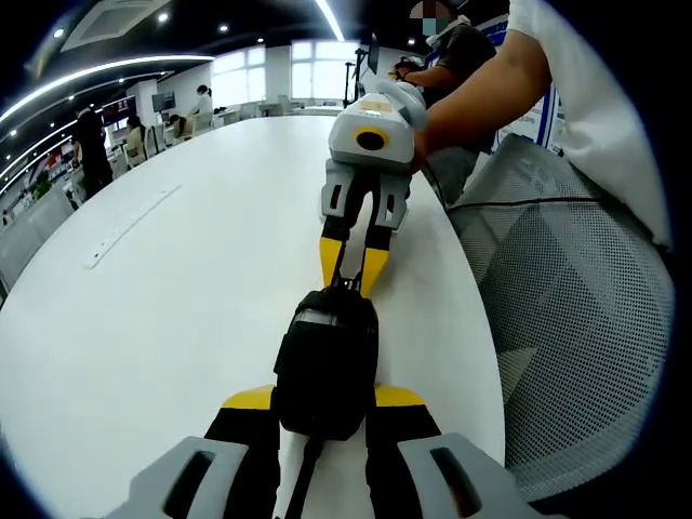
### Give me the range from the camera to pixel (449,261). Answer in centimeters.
about 26.9 centimeters

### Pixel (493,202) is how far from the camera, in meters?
about 0.274 meters

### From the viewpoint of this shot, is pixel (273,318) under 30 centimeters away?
yes

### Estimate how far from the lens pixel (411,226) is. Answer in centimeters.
about 32.1 centimeters

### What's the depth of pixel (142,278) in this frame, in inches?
about 9.0 inches

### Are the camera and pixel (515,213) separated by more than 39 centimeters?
no

